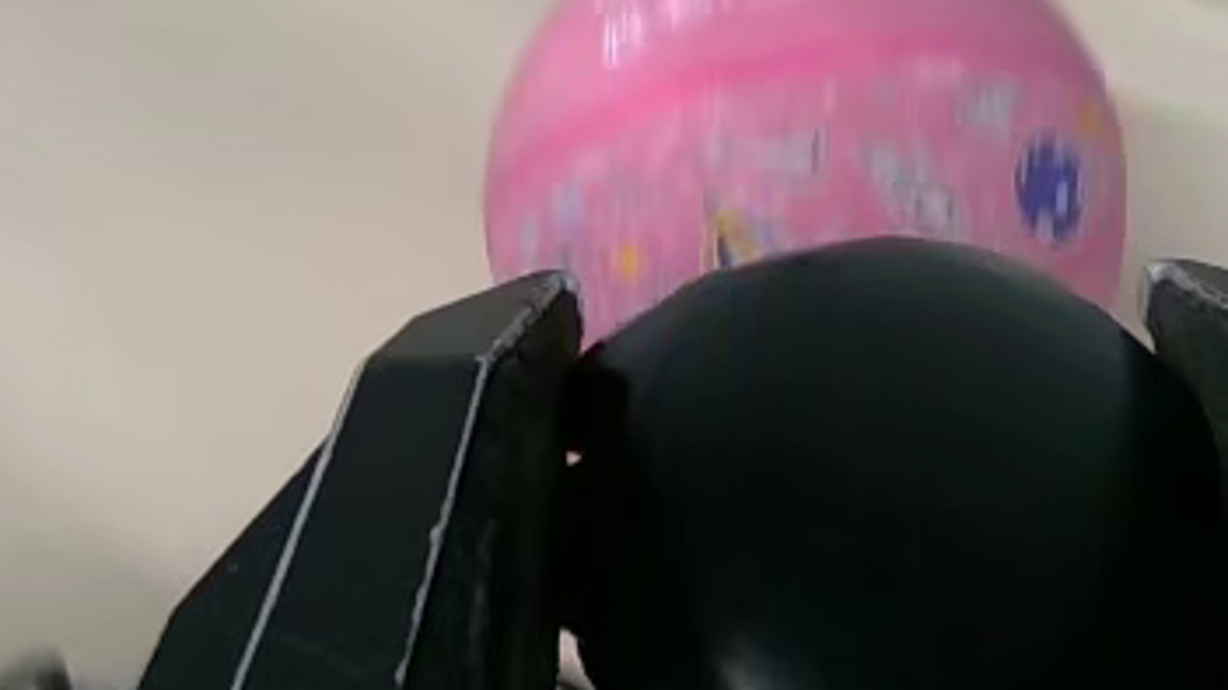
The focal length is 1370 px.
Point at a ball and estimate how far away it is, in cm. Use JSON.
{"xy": [785, 71], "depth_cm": 32.4}
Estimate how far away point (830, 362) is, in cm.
8.6
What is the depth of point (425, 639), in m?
0.06
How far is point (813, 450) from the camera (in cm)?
8.1
